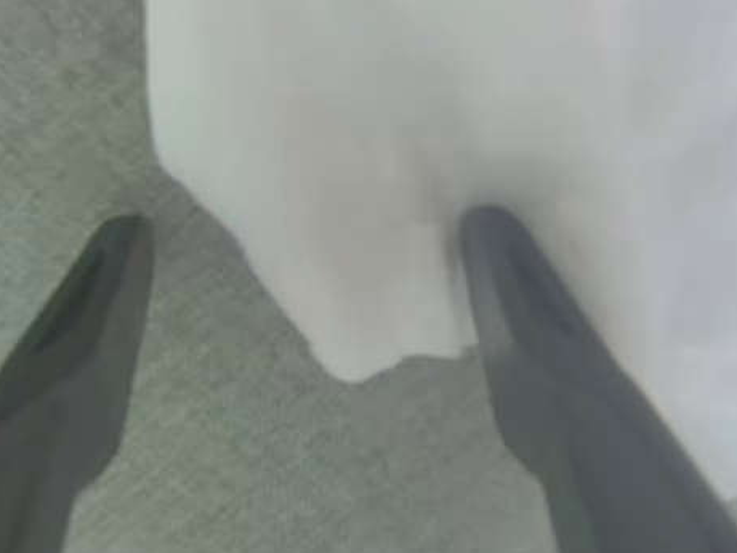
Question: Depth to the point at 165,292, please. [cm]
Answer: about 11.1 cm

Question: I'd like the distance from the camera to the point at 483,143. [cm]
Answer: about 9.7 cm

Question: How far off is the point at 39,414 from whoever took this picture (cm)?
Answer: about 7.4 cm

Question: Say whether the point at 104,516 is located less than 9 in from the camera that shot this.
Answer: yep

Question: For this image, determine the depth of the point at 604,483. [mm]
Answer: about 71 mm

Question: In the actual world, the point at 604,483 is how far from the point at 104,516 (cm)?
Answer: about 8.9 cm

